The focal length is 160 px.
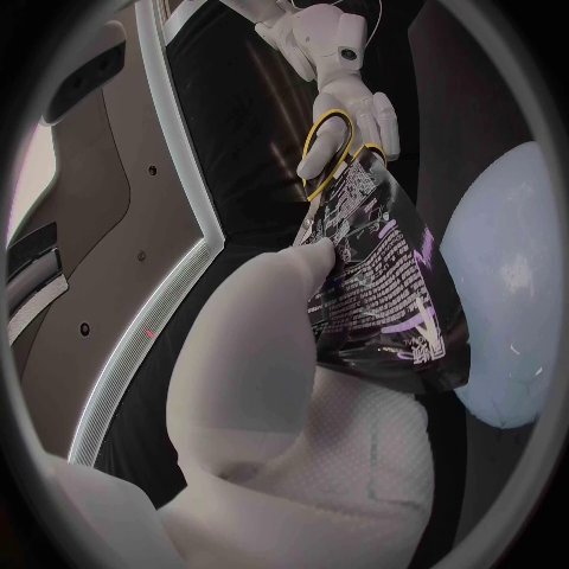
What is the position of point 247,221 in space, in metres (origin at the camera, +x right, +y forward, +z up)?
(-0.368, 1.456, 0.481)

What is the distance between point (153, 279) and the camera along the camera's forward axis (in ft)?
3.29

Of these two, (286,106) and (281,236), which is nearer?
(286,106)

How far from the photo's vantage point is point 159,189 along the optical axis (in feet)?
3.08

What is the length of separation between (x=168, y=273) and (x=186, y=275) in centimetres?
17.0

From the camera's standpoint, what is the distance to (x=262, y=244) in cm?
144.2

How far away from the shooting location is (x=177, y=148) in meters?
0.96

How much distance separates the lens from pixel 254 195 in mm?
1275

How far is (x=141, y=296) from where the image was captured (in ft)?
3.01

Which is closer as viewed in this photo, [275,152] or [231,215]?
[275,152]

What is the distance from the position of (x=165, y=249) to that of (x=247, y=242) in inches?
29.86

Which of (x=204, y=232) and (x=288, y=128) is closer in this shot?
(x=288, y=128)

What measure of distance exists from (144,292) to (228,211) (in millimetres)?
945

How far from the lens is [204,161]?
3.794ft

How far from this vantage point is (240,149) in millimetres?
1056

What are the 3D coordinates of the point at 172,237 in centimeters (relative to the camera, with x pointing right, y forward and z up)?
(-94.0, 111.8, 30.9)

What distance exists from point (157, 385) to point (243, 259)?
3.406 feet

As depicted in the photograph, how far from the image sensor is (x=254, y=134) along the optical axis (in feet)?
3.17

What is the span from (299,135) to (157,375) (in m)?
1.60

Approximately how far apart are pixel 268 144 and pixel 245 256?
2.538ft

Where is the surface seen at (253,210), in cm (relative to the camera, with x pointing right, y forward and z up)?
(-29.5, 136.9, 53.1)
